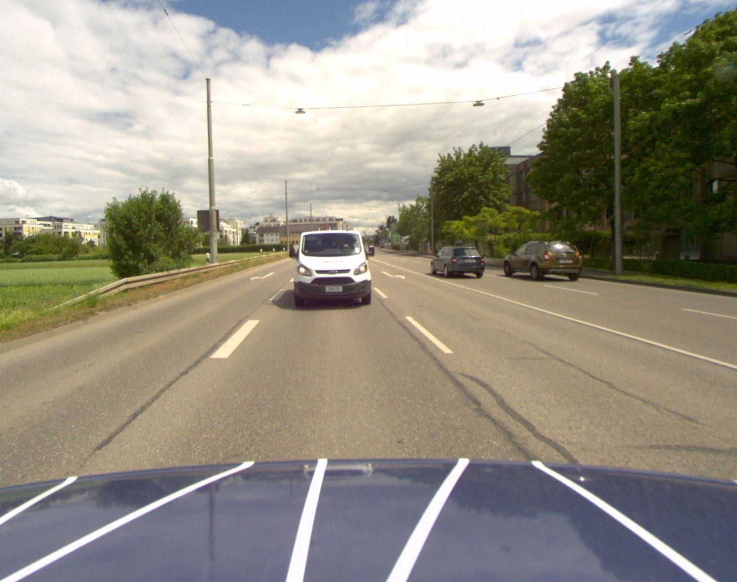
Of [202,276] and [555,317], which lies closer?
[555,317]

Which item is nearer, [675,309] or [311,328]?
[311,328]

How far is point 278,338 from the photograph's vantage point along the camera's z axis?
7659 millimetres

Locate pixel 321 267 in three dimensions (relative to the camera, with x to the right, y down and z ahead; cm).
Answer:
(-120, -60, 1011)

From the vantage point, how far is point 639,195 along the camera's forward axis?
20.8m

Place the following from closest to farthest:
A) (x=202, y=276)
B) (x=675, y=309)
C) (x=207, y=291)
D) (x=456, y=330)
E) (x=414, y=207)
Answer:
(x=456, y=330)
(x=675, y=309)
(x=207, y=291)
(x=202, y=276)
(x=414, y=207)

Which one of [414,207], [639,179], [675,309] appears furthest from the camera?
[414,207]

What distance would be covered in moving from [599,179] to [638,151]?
12.1 ft

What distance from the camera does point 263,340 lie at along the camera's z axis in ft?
24.6

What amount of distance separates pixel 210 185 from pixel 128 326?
14.8m

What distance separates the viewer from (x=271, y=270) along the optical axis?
2599 centimetres

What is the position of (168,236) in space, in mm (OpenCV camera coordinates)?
(-7606, -2035, 14918)

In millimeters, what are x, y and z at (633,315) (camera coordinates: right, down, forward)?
(5830, 488, 10174)

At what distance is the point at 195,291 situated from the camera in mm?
14725

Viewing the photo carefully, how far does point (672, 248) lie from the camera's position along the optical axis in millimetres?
32160

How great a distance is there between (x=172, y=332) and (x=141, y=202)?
7.35 m

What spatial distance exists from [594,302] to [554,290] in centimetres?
317

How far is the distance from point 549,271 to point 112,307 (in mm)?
15212

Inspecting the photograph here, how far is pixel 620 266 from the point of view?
22022 millimetres

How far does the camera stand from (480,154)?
5531 cm

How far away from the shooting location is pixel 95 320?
8.42 metres

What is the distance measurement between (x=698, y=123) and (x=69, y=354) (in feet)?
84.7

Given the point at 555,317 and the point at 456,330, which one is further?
the point at 555,317
